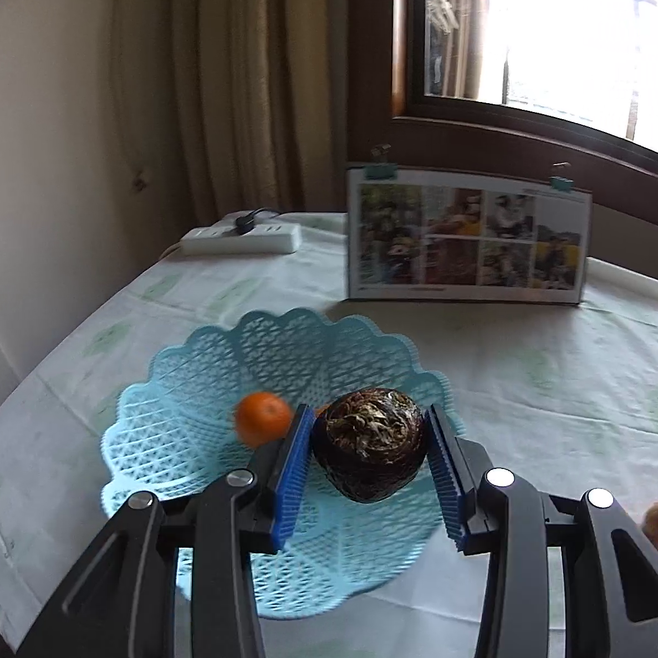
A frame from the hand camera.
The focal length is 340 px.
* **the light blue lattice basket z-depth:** 202 mm.
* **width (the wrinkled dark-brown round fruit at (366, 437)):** 39 mm.
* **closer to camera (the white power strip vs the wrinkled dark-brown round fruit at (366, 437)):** The wrinkled dark-brown round fruit.
